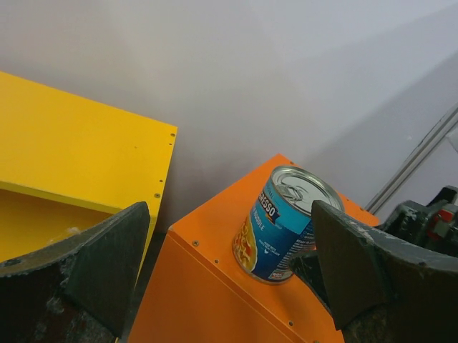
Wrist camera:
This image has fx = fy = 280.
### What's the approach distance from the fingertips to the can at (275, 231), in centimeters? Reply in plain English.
In the pointing direction, the distance still to close between the jaws and the can at (275, 231) is 5 centimeters.

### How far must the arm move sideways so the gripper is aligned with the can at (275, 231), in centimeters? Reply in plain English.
For the fingers to line up with the can at (275, 231), the hand should shift 5 centimeters right.

